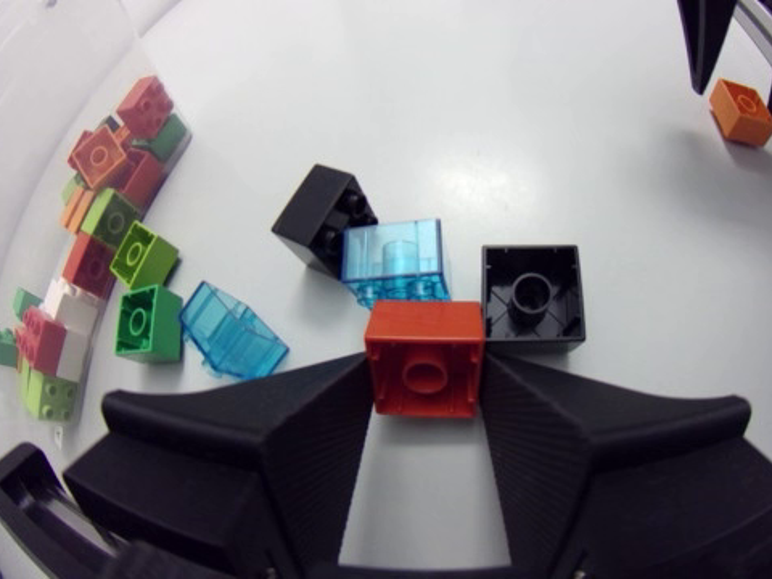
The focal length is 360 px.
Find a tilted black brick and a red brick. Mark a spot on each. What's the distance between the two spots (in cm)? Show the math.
Tilted black brick: pixel (325, 217), depth ≈ 12.1 cm
Red brick: pixel (427, 354), depth ≈ 9.5 cm
Gap across the image ≈ 5.3 cm
Depth gap = 12.1 - 9.5 = 2.6 cm
Straight-line distance = √(gap across the image² + depth gap²) = √(5.3² + 2.6²) = 5.9 cm
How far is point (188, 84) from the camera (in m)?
0.253
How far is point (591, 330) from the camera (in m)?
0.121
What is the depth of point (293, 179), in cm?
17.2
